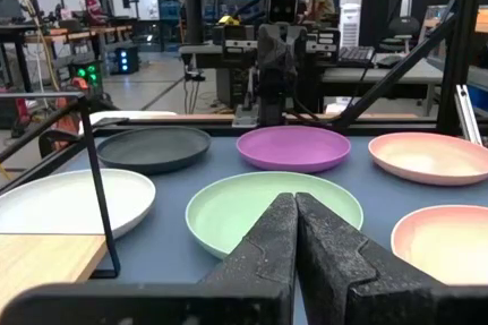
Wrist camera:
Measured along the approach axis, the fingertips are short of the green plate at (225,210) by 29.8 centimetres.
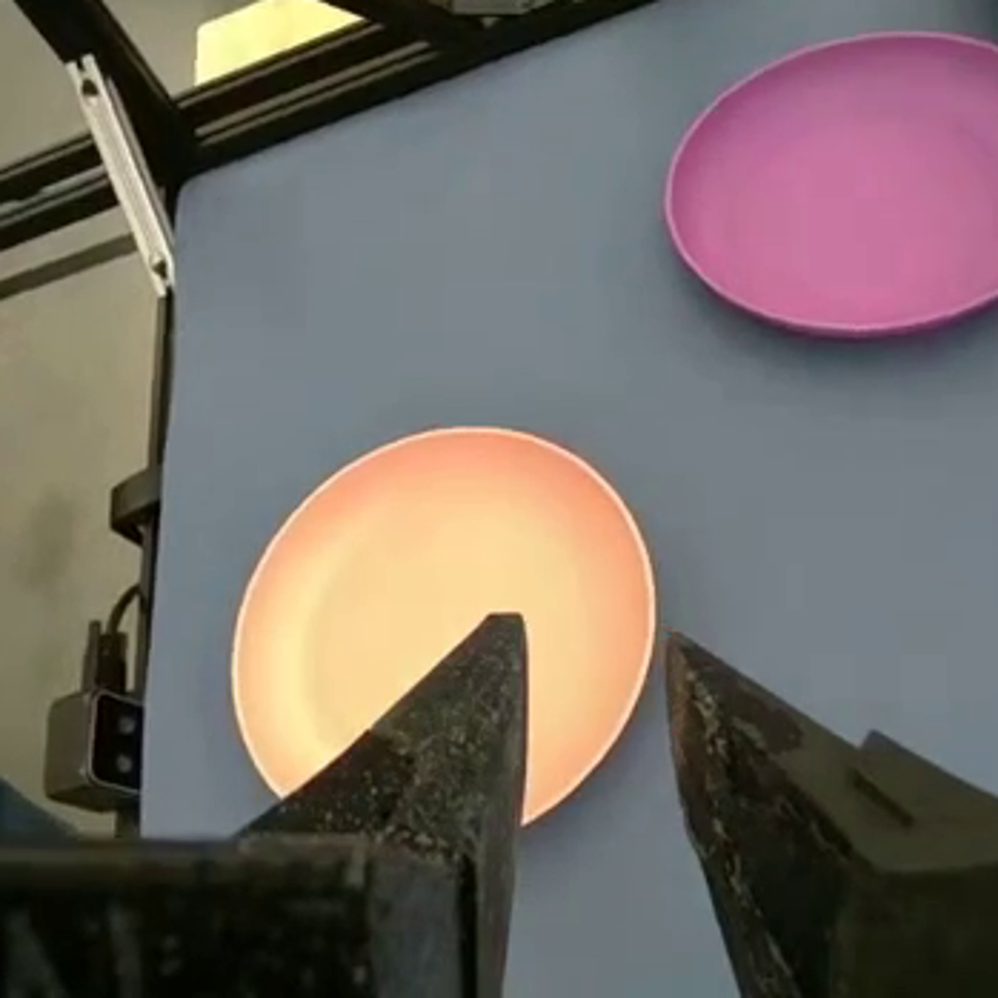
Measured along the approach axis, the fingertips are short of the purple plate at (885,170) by 39.7 centimetres.
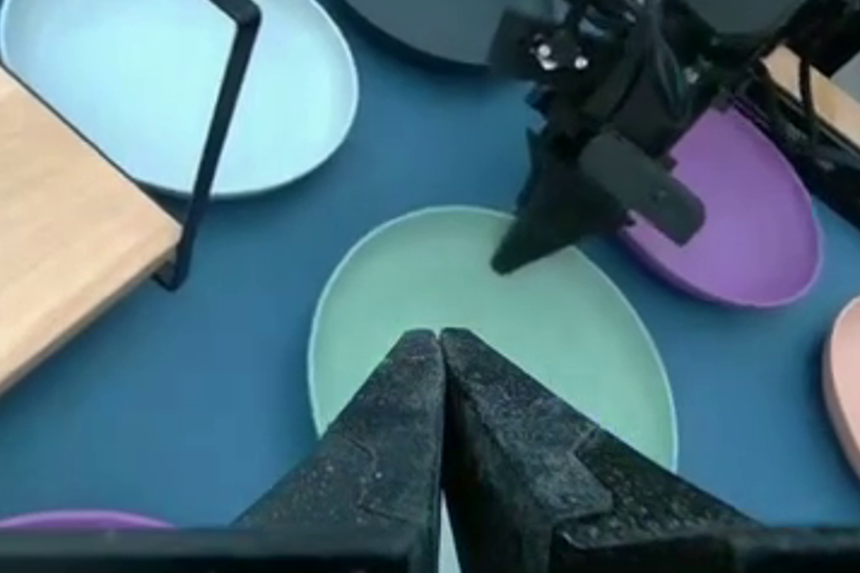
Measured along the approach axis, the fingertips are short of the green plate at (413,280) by 28.7 centimetres.
